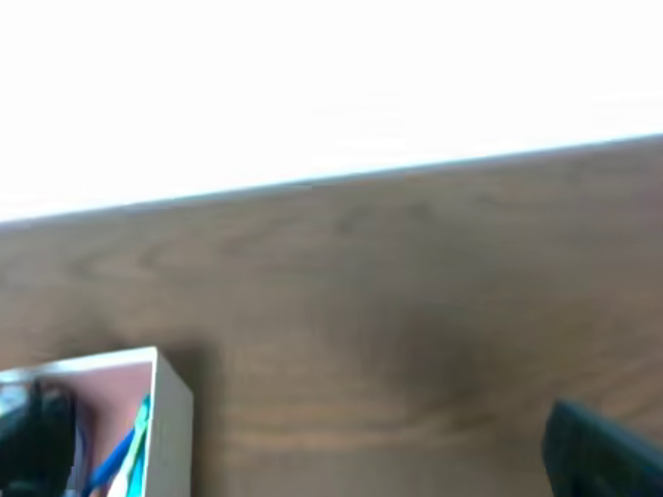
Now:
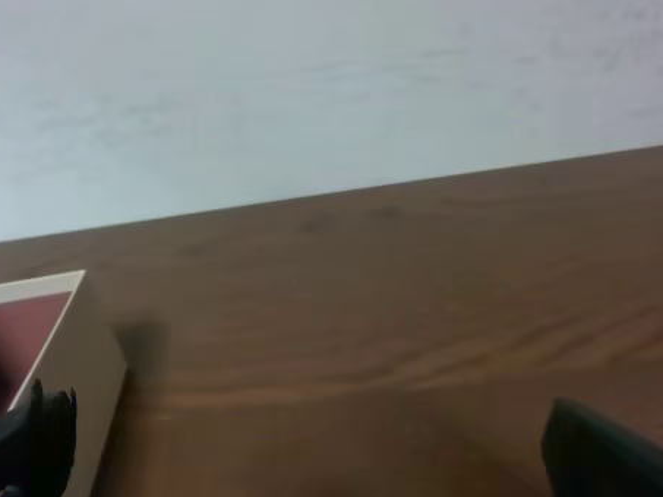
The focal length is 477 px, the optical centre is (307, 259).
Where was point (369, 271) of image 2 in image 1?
[402, 293]
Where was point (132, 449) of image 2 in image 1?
[212, 487]
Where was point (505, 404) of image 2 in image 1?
[515, 466]
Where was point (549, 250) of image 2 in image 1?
[573, 281]
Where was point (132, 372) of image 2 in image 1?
[198, 402]
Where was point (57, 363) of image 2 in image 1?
[154, 454]
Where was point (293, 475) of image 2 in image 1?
out of view
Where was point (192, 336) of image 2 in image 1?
[245, 365]
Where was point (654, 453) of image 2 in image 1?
on the gripper
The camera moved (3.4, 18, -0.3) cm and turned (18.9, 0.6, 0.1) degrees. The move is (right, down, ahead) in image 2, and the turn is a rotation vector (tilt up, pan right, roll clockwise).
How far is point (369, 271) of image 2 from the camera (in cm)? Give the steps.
Match in image 1: (402, 293)
Lens distortion: small
Corrected for the turn = (402, 293) rotated by (-18.9, -0.6, -0.1) degrees = (405, 461)
Shift in y = 461 − 271 = 190 px
Pixels from centre = 461 − 259 = 202 px
Depth = (focal length × move down − pixels from centre × move ahead) ÷ shift = (477 × 18 − 202 × (-0.3)) ÷ 190 = (8586 − (-60.6)) ÷ 190 = 8646.6 ÷ 190 = 45.5 cm
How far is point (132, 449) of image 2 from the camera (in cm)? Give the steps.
Match in image 1: (212, 487)
Lens distortion: small
Corrected for the turn = (212, 487) rotated by (-18.9, -0.6, -0.1) degrees = (182, 728)
Shift in y = 728 − 449 = 279 px
Pixels from centre = 728 − 259 = 469 px
Depth = (focal length × move down − pixels from centre × move ahead) ÷ shift = (477 × 18 − 469 × (-0.3)) ÷ 279 = (8586 − (-140.7)) ÷ 279 = 8726.7 ÷ 279 = 31.3 cm
